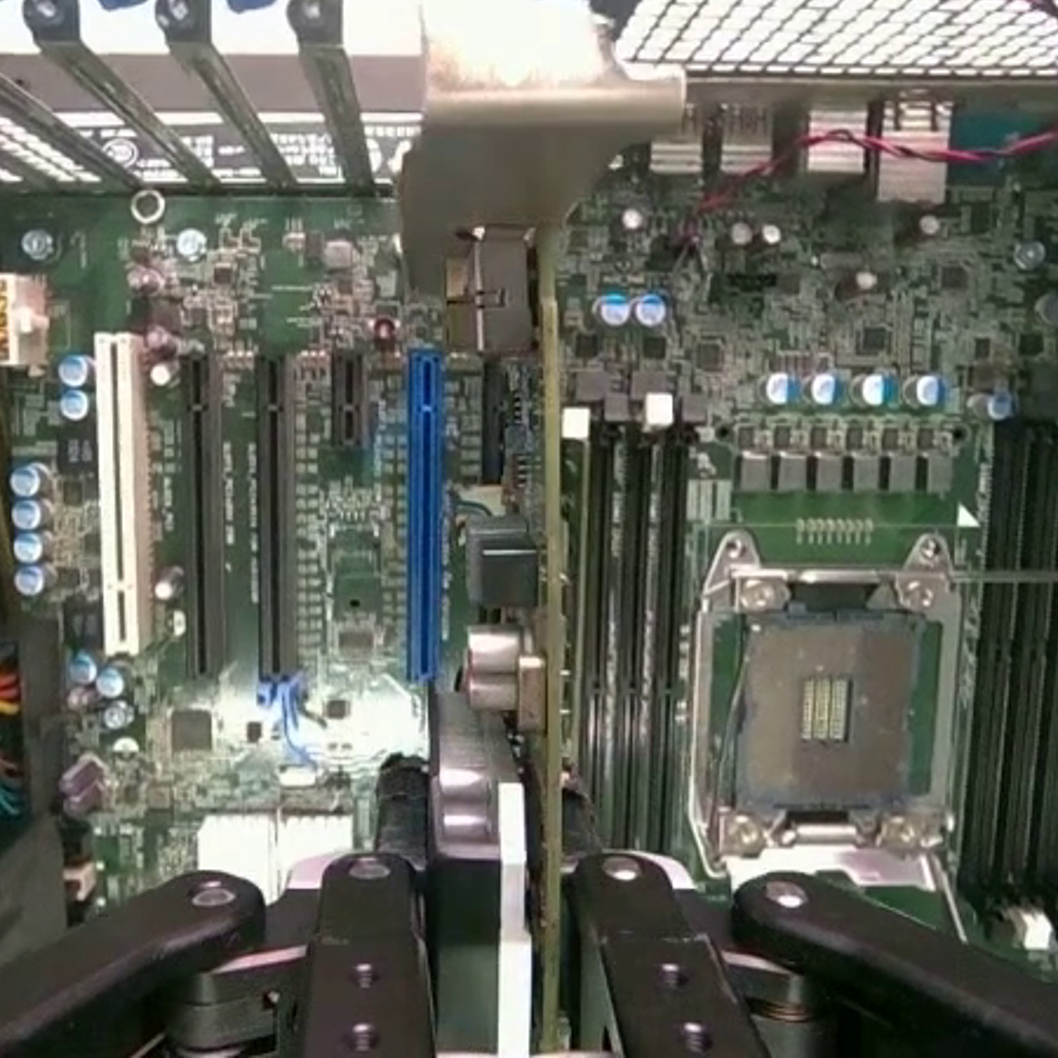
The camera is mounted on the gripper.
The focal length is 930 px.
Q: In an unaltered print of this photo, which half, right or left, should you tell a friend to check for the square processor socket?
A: Right
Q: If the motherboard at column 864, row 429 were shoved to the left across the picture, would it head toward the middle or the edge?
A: The middle
